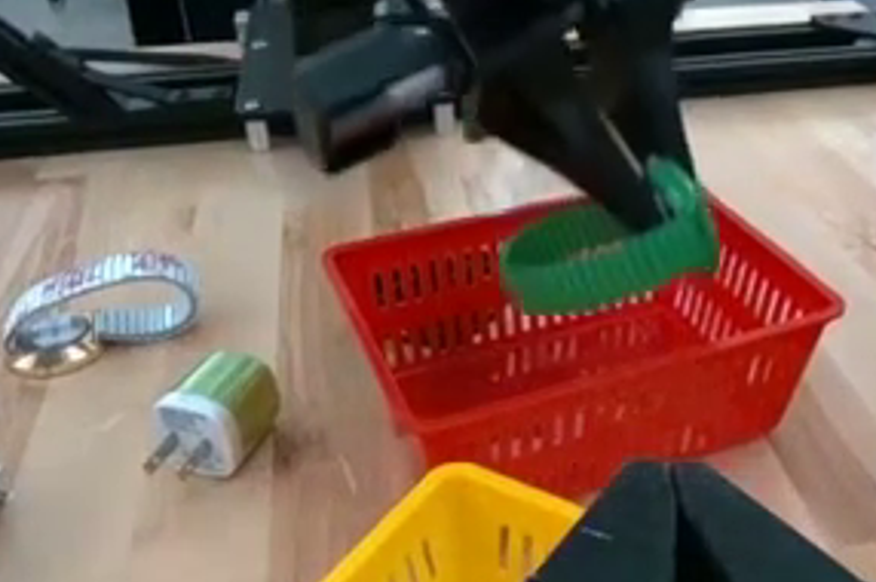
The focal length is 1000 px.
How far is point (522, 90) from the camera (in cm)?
31.2
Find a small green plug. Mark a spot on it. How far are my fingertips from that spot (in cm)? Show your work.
Where the fingertips would meet: pixel (671, 505), depth ≈ 10.9 cm
Small green plug: pixel (222, 418), depth ≈ 33.1 cm
Ahead = object depth - fingertip depth = 33.1 - 10.9 = 22.2 cm
Right of the fingertips ≈ -12.8 cm
Down from the fingertips ≈ 0.9 cm
Distance = √(ahead² + right² + down²) = √(22.2² + (-12.8)² + 0.9²) = 25.6 cm
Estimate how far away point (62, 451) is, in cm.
35.6
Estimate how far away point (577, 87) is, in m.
0.316
